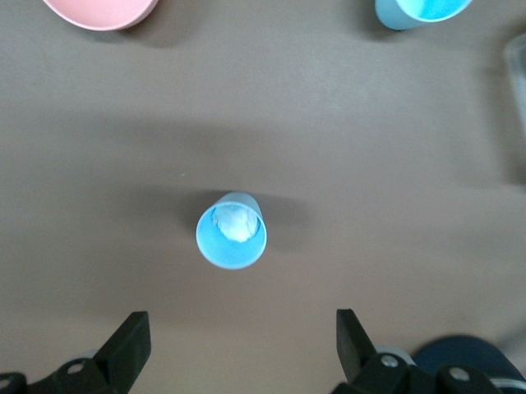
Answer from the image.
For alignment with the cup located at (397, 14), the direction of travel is right.
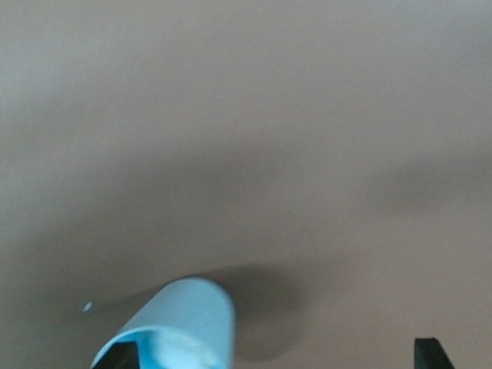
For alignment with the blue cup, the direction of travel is left.
